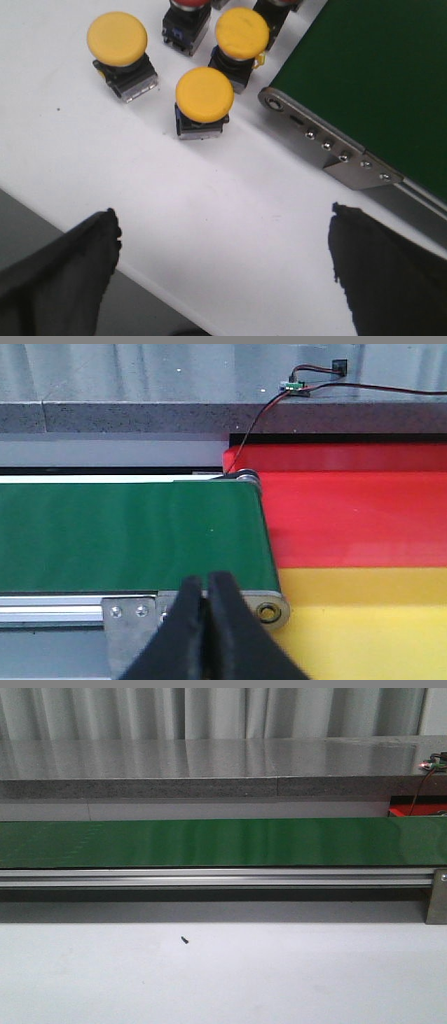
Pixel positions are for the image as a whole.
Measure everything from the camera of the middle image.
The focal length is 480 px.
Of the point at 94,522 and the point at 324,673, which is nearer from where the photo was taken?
the point at 324,673

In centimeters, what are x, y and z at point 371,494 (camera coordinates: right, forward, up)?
(16.7, 55.0, 2.0)

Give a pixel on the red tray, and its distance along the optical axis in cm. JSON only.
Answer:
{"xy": [380, 517], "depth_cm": 50.8}

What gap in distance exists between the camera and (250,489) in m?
0.415

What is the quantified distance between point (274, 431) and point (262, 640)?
500 mm

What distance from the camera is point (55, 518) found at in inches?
14.46

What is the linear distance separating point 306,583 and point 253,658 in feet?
1.030

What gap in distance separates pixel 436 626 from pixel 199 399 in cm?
34.4

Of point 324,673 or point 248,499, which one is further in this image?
point 248,499

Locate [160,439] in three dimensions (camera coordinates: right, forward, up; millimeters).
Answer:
(-78, 582, 89)

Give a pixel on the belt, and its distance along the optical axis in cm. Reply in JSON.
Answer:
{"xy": [79, 536], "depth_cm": 34.7}

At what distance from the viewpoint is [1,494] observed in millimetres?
403

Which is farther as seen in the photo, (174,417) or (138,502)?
(174,417)

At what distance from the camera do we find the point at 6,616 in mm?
293

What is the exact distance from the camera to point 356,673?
0.329 metres

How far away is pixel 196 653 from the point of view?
8.1cm

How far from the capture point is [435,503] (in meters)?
0.533

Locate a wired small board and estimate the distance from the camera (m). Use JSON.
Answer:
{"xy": [295, 384], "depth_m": 0.589}

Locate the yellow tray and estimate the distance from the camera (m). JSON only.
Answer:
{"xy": [399, 639], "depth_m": 0.358}

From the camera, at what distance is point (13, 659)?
0.332 m

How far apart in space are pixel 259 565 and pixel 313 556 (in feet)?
0.463
